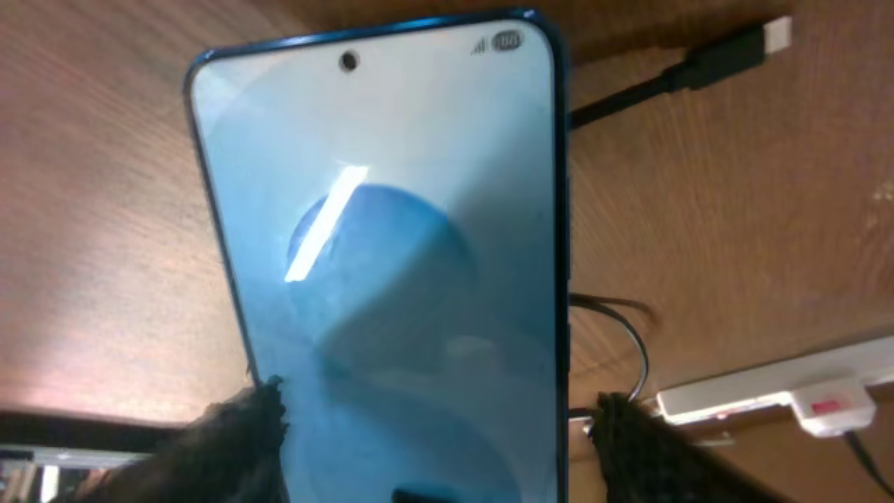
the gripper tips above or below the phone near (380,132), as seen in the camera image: below
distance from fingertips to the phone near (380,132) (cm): 5.9
